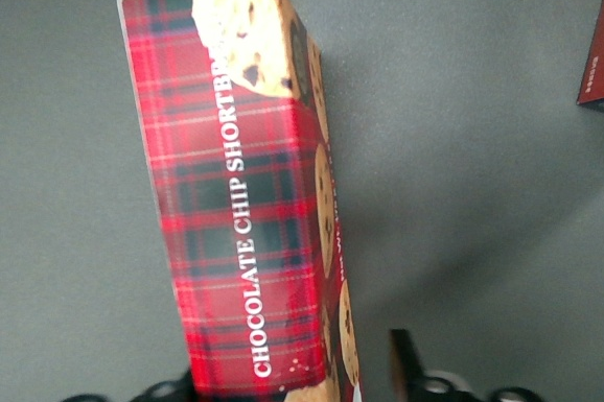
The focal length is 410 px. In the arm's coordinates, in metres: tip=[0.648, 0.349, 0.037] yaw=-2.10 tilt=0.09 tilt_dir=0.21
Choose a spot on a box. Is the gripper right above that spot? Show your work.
Box: at (246, 216)
Where the gripper would land: (307, 340)
Gap right in the picture ≈ -0.007 m
Gap up in the picture ≈ 0.057 m
Picture right, in the arm's axes = (cos(yaw), sin(yaw)) = (cos(-2.10), sin(-2.10)) = (-0.505, -0.863)
Picture up, in the arm's axes = (-sin(yaw), cos(yaw)) = (0.863, -0.505)
Move = gap right · picture right + gap up · picture up = -0.007 · (-0.505, -0.863) + 0.057 · (0.863, -0.505) = (0.053, -0.023) m
New position = tip + move = (0.648, 0.349) + (0.053, -0.023) = (0.701, 0.326) m
Length of the move = √(0.053² + (-0.023)²) = 0.058 m
Lined up (within 0.02 m)? 0.058 ≥ 0.02, so no
